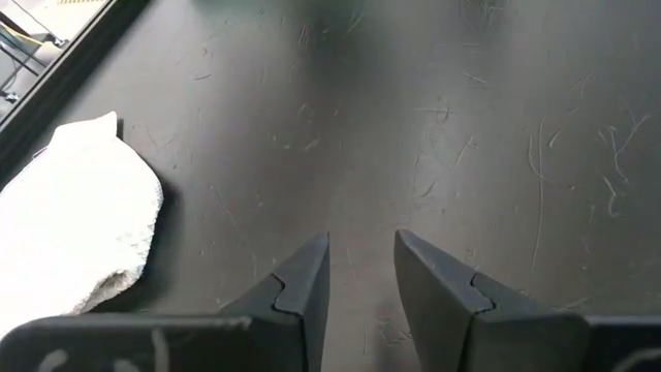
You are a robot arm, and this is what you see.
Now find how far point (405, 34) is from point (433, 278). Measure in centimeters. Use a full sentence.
Measured point to point, point (433, 278) and point (405, 34) are 21.0 cm apart.
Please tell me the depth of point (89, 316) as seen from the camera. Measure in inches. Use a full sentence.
The camera is separated from point (89, 316) by 1.4 in.
